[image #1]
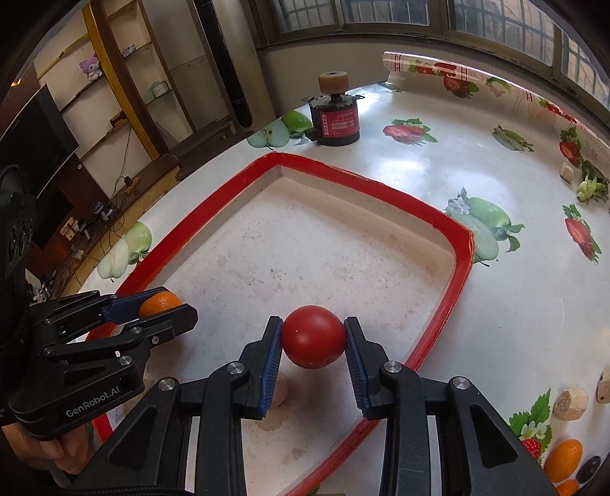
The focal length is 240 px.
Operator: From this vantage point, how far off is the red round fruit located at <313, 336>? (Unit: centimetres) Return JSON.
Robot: {"estimate_cm": 10.3}
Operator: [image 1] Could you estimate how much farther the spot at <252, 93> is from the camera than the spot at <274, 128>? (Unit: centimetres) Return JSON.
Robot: {"estimate_cm": 112.3}
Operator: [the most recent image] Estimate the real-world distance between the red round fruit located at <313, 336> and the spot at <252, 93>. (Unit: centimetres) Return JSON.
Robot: {"estimate_cm": 190.1}
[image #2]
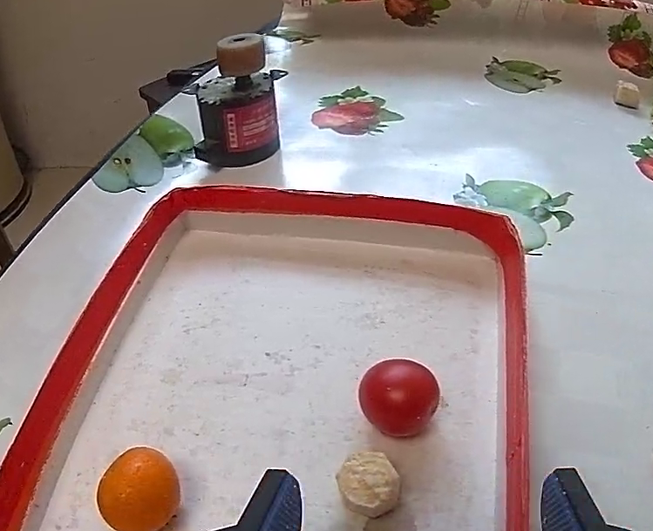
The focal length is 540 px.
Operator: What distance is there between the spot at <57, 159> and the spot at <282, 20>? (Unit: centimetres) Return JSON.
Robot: {"estimate_cm": 168.5}
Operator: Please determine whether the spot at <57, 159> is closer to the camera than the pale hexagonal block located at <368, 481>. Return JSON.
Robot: {"estimate": false}
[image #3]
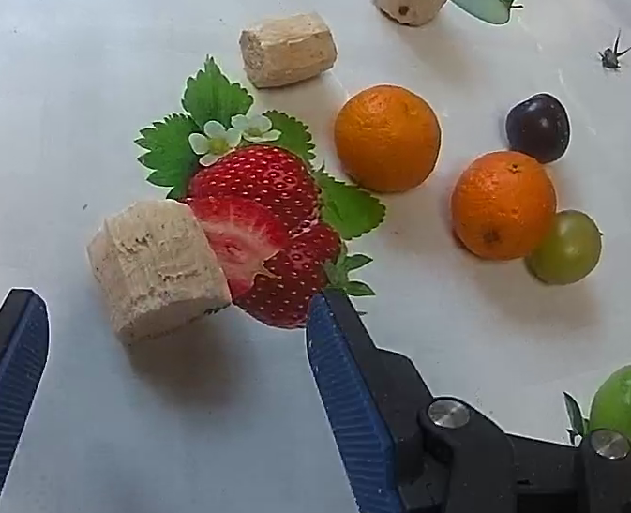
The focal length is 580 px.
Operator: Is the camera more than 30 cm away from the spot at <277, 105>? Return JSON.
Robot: {"estimate": false}
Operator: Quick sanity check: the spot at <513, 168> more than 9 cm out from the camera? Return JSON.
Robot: {"estimate": true}
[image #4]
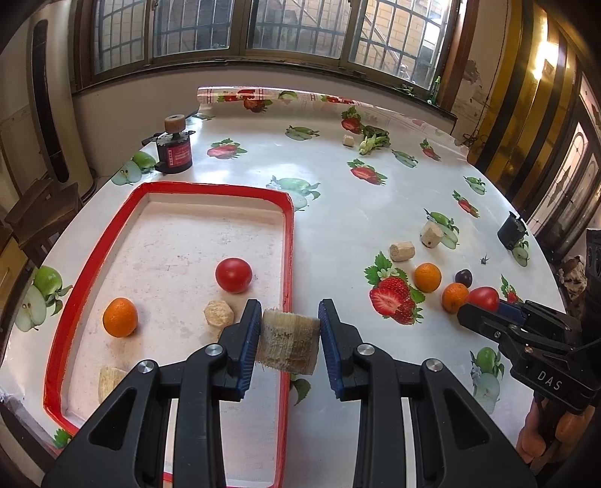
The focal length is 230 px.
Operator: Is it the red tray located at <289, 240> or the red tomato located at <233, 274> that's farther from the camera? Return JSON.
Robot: {"estimate": "red tray"}
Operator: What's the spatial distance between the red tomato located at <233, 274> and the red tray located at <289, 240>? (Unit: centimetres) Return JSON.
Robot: {"estimate_cm": 6.5}
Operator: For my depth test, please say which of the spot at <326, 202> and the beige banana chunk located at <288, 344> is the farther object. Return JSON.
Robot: {"estimate": "spot at <326, 202>"}
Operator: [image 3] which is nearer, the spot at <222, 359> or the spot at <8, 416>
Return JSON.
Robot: {"estimate": "spot at <8, 416>"}
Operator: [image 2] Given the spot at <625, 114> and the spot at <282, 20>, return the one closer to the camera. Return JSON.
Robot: {"estimate": "spot at <625, 114>"}
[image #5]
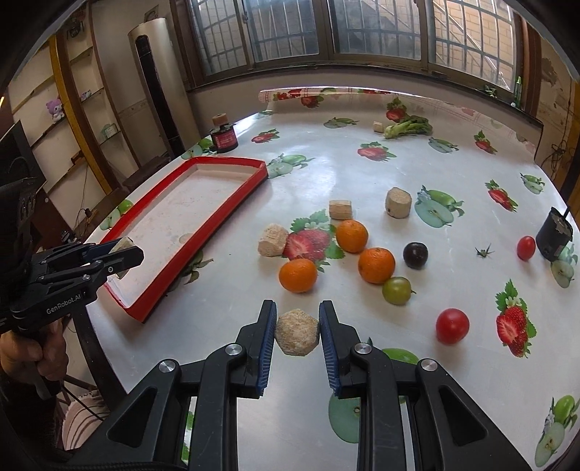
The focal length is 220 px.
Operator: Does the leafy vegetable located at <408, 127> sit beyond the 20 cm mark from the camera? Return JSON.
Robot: {"estimate": true}
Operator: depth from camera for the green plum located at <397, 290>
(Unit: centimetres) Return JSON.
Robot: {"estimate_cm": 18.2}
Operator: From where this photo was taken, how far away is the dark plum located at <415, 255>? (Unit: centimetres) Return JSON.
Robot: {"estimate_cm": 20.2}
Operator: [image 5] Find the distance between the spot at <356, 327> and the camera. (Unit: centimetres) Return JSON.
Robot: {"estimate_cm": 18.5}
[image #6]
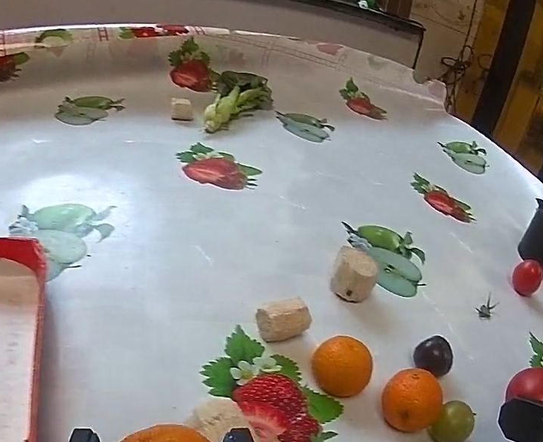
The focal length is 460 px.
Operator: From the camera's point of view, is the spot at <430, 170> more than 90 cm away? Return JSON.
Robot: {"estimate": false}
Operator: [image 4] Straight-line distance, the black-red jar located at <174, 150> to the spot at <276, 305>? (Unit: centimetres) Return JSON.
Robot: {"estimate_cm": 27.8}
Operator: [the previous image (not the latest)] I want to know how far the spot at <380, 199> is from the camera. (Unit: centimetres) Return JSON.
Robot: {"estimate_cm": 29.0}
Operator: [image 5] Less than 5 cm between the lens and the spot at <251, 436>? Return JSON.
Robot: {"estimate": false}
